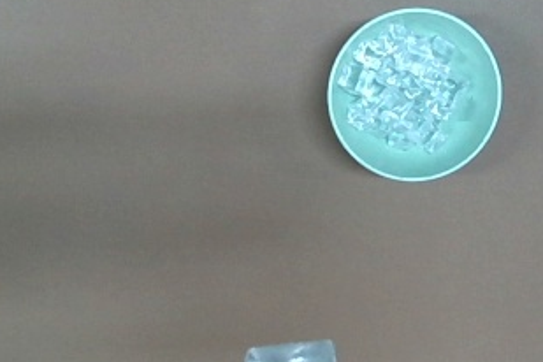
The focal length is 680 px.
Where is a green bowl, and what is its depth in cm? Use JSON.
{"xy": [470, 125], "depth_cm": 55.1}
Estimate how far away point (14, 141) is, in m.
0.596
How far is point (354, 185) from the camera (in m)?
0.598
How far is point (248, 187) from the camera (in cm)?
60.0
